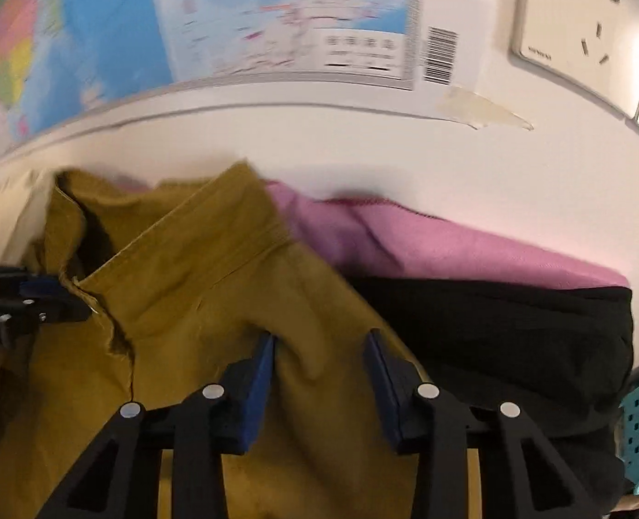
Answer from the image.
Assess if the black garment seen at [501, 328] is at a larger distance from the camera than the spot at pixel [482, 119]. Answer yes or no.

Yes.

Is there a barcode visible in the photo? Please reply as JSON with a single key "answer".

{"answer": "yes"}

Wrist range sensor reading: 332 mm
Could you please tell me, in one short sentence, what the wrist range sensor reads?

The wrist range sensor reads 332 mm.

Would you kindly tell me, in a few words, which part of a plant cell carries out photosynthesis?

The chloroplast

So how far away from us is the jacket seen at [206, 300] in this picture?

Around 0.146 metres.

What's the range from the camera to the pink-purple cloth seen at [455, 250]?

Around 0.152 metres.

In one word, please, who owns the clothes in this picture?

Unknown

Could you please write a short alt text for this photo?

Two black grippers reach over a pile of clothes beside a white wall.

